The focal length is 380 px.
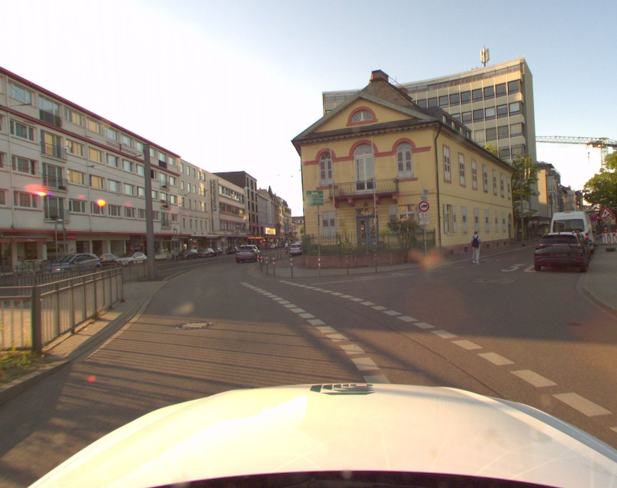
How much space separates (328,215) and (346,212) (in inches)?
52.2

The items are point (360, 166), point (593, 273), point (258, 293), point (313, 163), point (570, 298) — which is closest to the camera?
point (570, 298)

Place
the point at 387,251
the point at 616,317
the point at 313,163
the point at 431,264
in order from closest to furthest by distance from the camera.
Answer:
the point at 616,317
the point at 431,264
the point at 387,251
the point at 313,163

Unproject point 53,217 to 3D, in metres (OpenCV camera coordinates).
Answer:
(-22.47, -2.34, 35.81)

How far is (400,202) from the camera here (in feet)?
84.0

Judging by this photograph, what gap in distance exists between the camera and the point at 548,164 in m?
74.1

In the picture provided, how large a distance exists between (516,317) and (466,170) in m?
26.3

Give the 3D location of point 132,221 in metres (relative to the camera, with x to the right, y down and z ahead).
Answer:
(-21.23, -2.75, 48.51)

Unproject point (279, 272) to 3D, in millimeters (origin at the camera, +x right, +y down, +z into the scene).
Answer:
(-1377, 1401, 19425)

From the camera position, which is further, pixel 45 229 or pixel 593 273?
pixel 45 229

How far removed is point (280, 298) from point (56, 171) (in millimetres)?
35904

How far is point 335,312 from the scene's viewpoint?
7902mm

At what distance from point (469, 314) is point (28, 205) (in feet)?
123

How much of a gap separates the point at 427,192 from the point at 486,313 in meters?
18.9

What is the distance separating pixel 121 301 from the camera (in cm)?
1085

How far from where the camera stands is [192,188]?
221 feet

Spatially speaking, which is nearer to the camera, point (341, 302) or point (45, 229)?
point (341, 302)

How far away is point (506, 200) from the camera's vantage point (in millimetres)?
40864

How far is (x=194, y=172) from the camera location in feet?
226

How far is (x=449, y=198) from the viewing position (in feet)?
88.2

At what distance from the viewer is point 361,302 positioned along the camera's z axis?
8.97 m

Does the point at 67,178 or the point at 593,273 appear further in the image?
the point at 67,178

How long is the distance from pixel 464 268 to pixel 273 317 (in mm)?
11423
